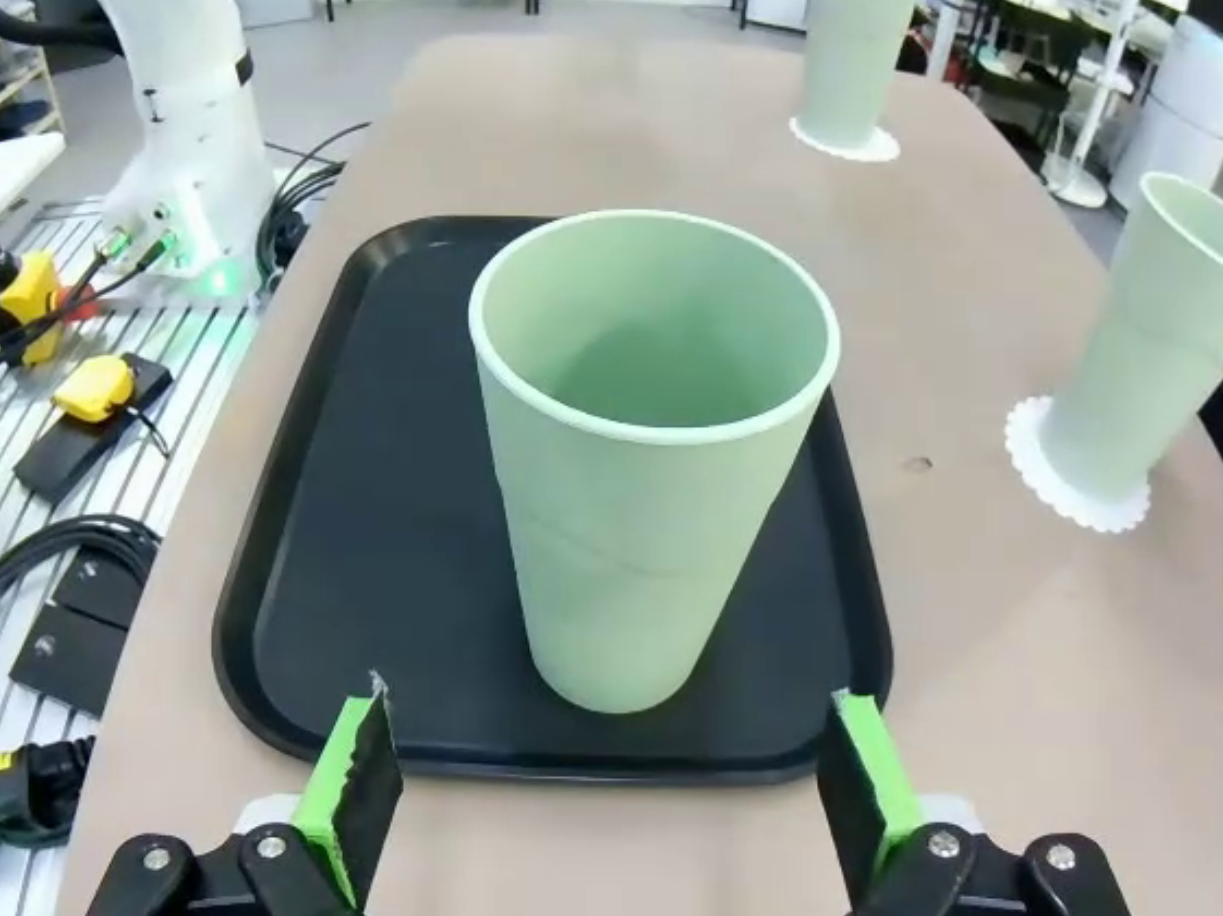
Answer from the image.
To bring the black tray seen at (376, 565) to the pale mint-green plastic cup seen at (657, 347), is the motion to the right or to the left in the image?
right
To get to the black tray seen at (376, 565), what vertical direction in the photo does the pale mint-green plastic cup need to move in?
down
